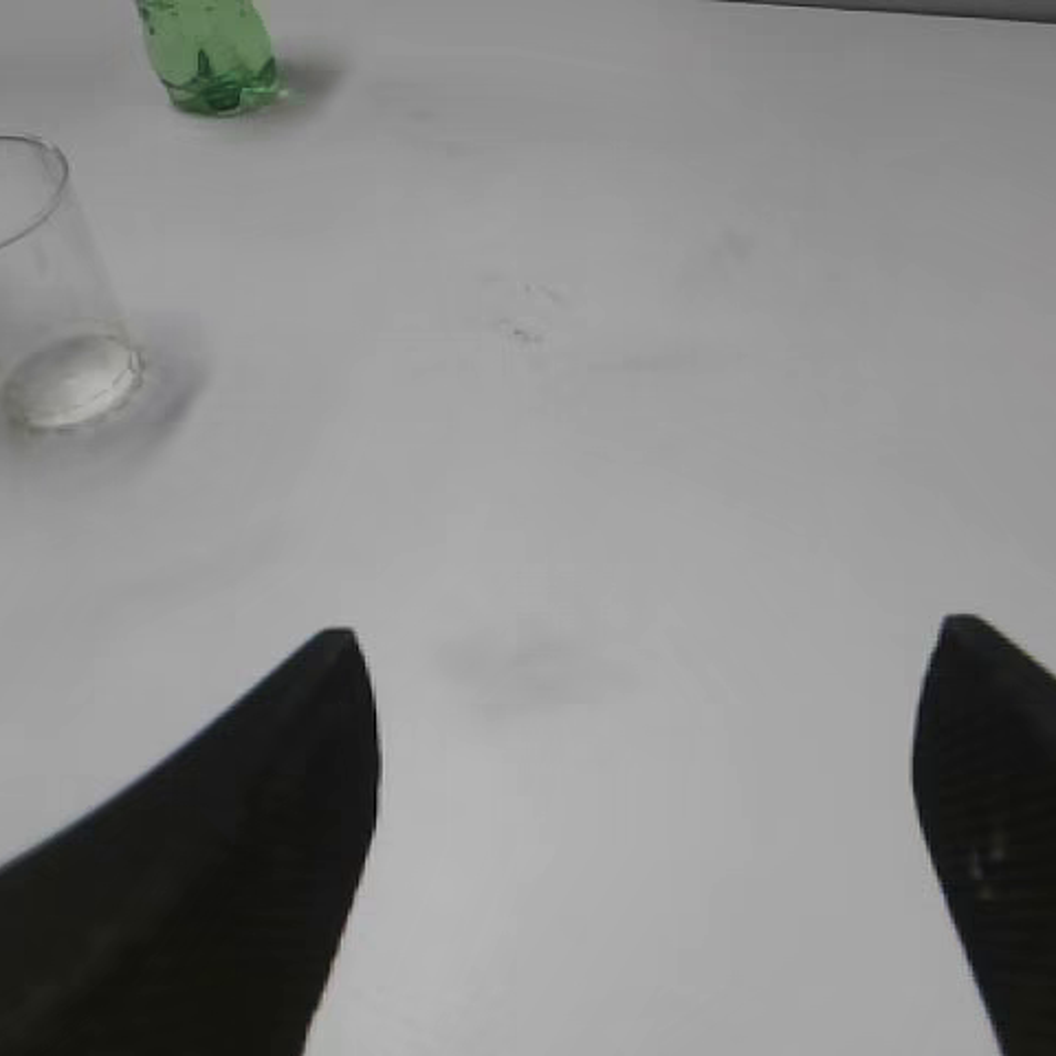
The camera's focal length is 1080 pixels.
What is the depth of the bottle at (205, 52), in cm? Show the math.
Real size ~ 5.9 cm
Edge pixels: (153, 65), (269, 37)
Size in pixels = sqrt((269 - 153)**2 + (65 - 37)**2) = 119 px
Distance from the camera = focal length * real size / size in pixels = 1080 * 5.9 / 119 = 53.5 cm
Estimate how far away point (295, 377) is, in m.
0.45
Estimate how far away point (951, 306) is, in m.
0.47
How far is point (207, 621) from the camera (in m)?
0.37
